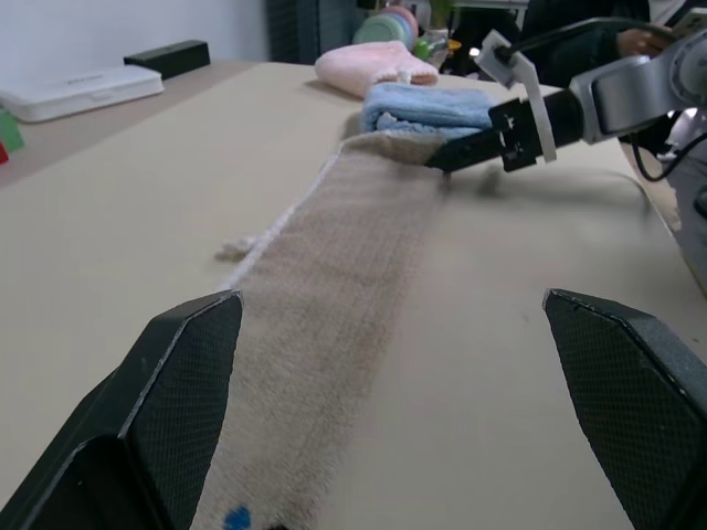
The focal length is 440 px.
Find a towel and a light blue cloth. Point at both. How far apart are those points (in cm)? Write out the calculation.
Towel: at (357, 66), depth ≈ 63.7 cm
Light blue cloth: at (393, 105), depth ≈ 47.5 cm
Gap across the image ≈ 12.5 cm
Depth gap = 63.7 - 47.5 = 16.2 cm
Total distance = sqrt(gap across the image^2 + depth gap^2) = sqrt(12.5^2 + 16.2^2) = 20.5 cm
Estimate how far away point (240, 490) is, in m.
0.171
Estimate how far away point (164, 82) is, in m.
0.716
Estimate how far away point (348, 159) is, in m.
0.452
